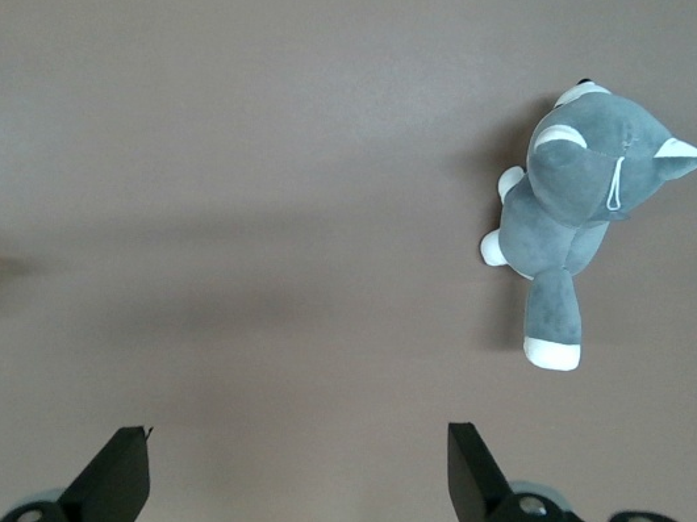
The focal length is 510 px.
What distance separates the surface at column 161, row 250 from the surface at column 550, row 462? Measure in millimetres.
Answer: Approx. 540 mm
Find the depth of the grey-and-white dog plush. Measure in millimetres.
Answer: Approx. 454 mm
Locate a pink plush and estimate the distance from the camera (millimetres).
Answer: No pink plush in view
